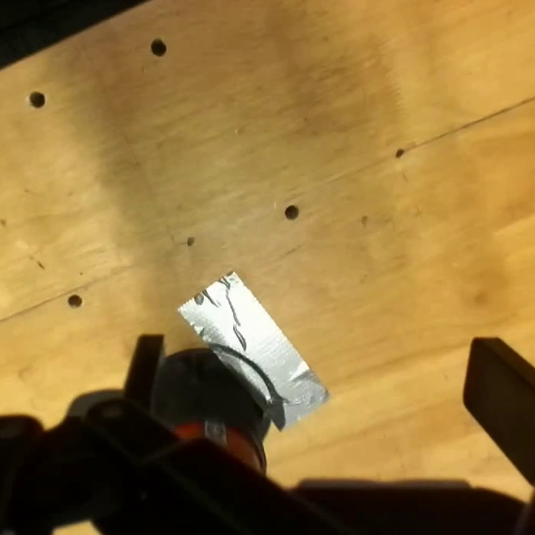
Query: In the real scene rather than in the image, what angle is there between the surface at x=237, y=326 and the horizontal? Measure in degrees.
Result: 1
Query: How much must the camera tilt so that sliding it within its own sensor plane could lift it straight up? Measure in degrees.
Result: 70
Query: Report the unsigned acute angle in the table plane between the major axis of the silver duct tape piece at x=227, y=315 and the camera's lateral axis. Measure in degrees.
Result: 55
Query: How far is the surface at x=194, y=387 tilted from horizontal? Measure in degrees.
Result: 84
